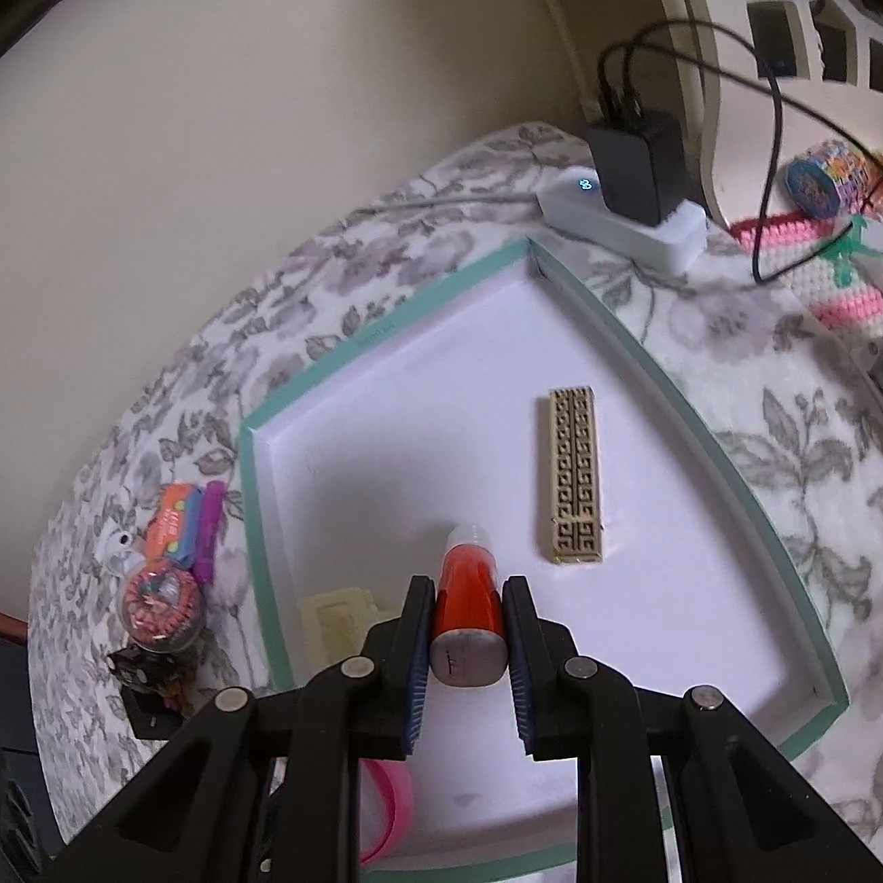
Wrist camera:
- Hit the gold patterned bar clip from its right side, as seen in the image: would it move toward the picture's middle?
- Yes
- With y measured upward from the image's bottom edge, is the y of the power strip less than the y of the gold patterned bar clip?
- No
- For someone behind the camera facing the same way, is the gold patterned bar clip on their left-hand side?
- No
